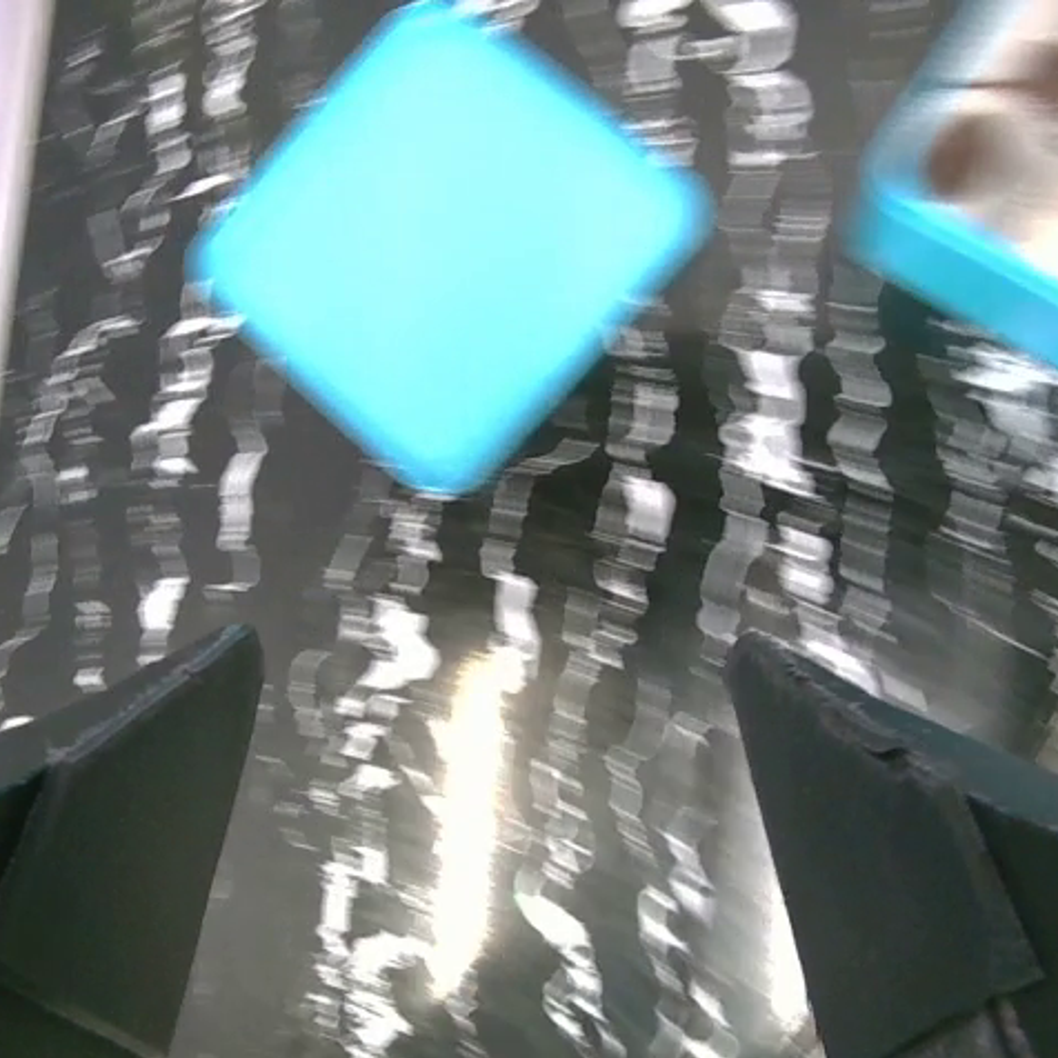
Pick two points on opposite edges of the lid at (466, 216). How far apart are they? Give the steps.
Actual span ≈ 19.1 cm
Opposite edges: (308, 392), (579, 92)
Apparent span = sqrt((579 - 308)^2 + (392 - 92)^2) = 404 px
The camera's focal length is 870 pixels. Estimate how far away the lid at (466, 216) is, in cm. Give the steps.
Depth = focal length * actual span / apparent span = 870 * 19.1 / 404 = 41.1 cm
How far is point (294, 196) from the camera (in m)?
0.428
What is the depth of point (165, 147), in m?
0.446
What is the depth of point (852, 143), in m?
0.383
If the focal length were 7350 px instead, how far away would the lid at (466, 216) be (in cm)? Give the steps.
Depth = focal length * actual span / apparent span = 7350 * 19.1 / 404 = 347.5 cm
